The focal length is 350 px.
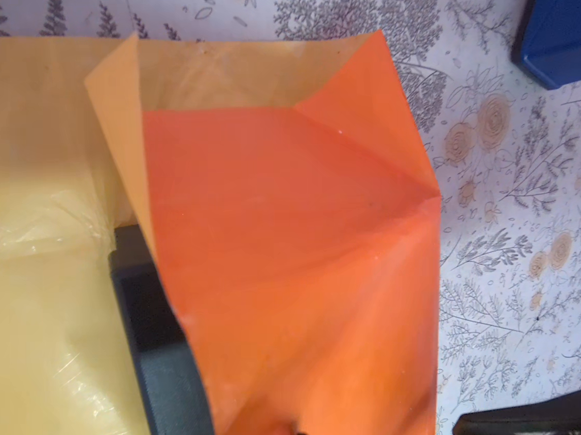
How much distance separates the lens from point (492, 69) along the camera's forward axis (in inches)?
10.65

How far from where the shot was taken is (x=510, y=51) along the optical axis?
0.276 metres

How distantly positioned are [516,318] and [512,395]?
3.78 inches

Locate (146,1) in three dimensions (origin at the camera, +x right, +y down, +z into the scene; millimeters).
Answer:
(-63, -87, 161)

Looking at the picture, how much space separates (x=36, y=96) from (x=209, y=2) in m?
0.085

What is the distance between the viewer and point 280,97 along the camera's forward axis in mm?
193

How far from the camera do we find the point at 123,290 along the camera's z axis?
0.331 feet

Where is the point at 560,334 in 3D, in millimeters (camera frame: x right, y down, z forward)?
(322, 132, 398)

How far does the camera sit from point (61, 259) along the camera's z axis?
0.158m

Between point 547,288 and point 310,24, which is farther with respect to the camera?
point 547,288

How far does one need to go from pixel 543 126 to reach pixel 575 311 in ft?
0.774

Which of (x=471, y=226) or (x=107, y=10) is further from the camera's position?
(x=471, y=226)

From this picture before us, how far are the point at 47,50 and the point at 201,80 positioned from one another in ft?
0.199

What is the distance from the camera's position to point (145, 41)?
0.159m

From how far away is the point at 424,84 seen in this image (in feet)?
0.794

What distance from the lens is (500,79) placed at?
0.276 meters

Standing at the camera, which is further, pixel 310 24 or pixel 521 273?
pixel 521 273
